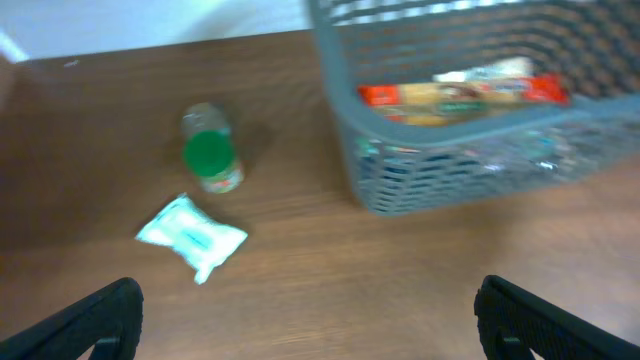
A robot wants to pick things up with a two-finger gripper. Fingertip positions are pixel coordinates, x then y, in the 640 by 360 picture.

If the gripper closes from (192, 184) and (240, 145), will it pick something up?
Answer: Yes

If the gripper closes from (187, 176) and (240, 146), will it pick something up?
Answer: Yes

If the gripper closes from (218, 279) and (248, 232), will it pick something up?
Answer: No

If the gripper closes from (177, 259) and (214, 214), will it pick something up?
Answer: Yes

